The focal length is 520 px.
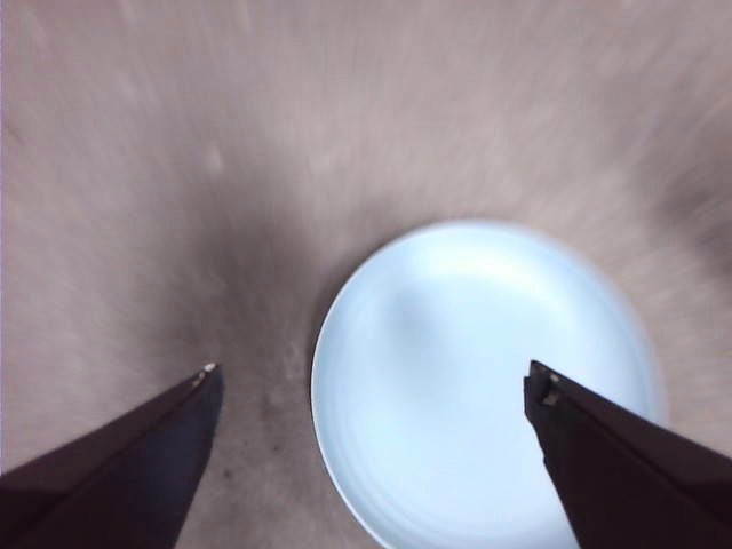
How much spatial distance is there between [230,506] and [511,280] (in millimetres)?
214

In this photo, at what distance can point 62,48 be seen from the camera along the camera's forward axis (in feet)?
1.22

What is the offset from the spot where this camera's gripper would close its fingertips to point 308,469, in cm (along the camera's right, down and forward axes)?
(-3.7, 8.2, 15.8)

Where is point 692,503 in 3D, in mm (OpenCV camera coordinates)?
(46, 33, 75)

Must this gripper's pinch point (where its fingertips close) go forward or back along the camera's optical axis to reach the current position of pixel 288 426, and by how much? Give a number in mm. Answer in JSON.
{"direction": "forward", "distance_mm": 165}

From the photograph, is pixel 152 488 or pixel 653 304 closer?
pixel 152 488

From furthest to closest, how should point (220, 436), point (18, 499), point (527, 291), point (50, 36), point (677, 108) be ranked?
point (677, 108), point (50, 36), point (527, 291), point (220, 436), point (18, 499)

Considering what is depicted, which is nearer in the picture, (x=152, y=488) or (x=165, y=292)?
(x=152, y=488)

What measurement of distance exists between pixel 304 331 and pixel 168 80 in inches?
8.24

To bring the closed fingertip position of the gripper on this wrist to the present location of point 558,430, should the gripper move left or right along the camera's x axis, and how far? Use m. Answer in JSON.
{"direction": "right", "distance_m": 0.040}

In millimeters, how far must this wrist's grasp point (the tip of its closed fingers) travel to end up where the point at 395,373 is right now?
182

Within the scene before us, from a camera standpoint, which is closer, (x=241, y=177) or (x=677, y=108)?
(x=241, y=177)

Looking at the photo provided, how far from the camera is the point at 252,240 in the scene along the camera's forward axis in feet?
1.10

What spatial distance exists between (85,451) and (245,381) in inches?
8.67

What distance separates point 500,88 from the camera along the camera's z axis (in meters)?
0.41

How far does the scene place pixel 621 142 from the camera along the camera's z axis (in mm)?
402

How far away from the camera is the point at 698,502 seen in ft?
0.24

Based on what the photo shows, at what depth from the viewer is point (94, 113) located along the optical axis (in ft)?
1.17

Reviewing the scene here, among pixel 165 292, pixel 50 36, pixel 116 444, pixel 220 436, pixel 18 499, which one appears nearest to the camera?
pixel 18 499

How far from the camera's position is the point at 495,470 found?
11.74 inches

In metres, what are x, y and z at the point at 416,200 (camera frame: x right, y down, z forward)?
(0.029, -0.052, 0.362)

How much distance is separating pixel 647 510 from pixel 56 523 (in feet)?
0.29

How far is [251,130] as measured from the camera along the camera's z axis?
1.204 feet

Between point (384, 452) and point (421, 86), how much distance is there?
0.27m

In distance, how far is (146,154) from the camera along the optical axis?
0.35 metres

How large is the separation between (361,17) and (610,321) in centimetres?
29.6

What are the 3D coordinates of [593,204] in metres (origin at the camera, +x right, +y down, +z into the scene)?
(0.158, -0.052, 0.378)
